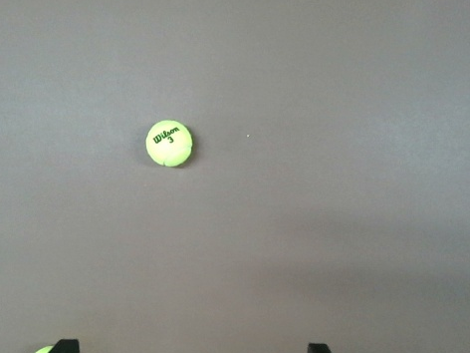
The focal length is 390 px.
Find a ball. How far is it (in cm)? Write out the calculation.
Pixel: (169, 142)
Opposite edges: (146, 143), (191, 143)
Span in the image = 191 - 146 = 45 px
Real span ≈ 6.5 cm
Distance from the camera = focal length × real span / span in the image = 390 × 6.5 / 45 = 56.3 cm
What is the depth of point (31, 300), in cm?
65.2
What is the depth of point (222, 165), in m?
0.619
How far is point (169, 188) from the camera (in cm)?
62.5
